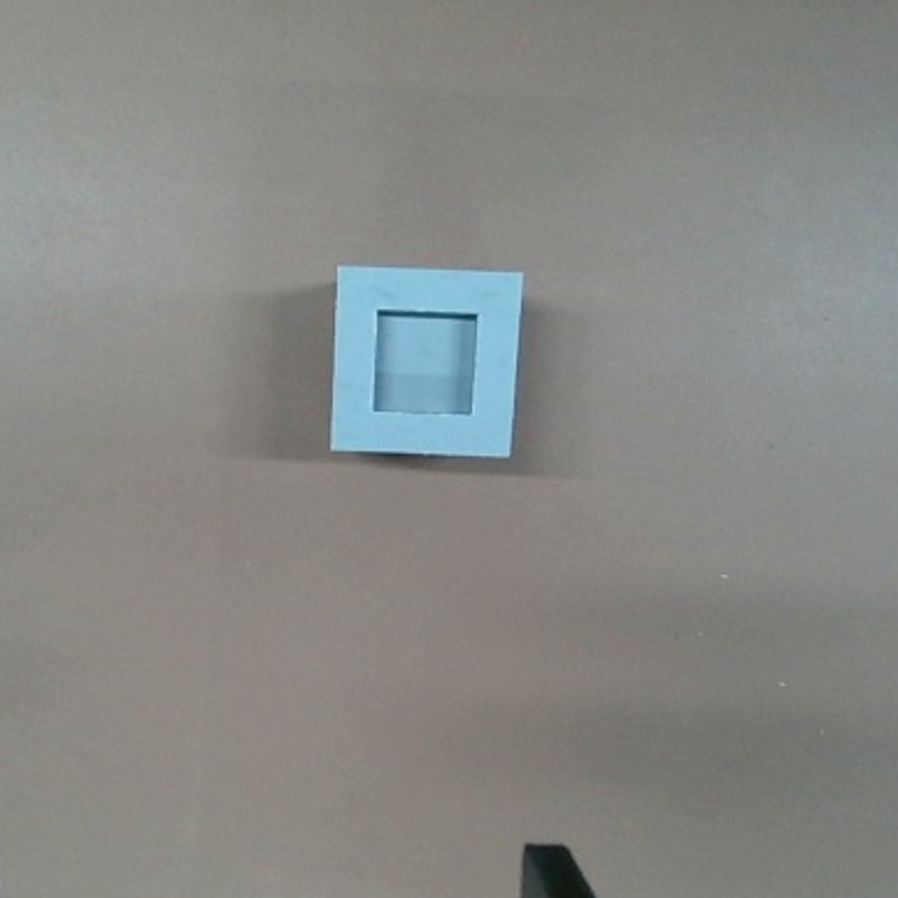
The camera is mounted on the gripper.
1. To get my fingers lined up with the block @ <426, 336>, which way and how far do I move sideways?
right 5.6 centimetres
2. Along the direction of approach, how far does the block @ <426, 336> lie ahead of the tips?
roughly 31.5 centimetres
